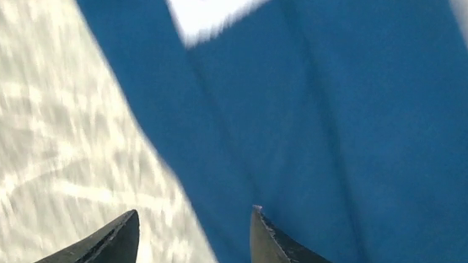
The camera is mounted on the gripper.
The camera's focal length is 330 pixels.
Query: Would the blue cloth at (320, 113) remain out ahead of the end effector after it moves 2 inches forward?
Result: yep
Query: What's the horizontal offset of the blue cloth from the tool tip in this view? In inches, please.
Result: right by 3.6
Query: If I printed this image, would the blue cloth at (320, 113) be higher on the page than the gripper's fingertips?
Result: yep
